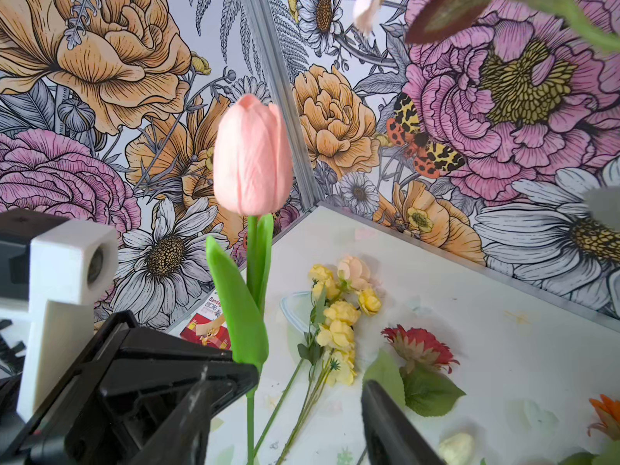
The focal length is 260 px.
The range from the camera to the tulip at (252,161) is 4.3 inches.
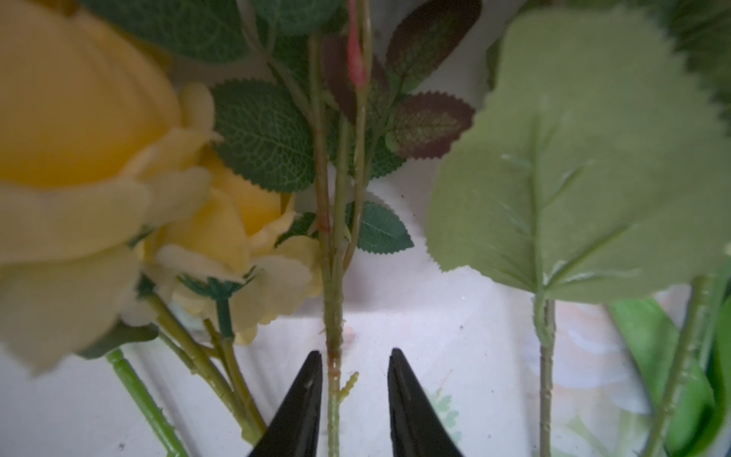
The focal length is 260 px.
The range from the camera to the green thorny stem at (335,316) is 3.6 inches.
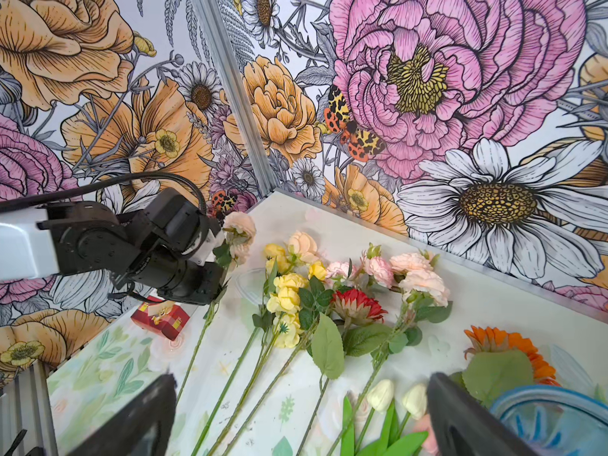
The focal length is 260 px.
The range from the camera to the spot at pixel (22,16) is 16.2 inches.
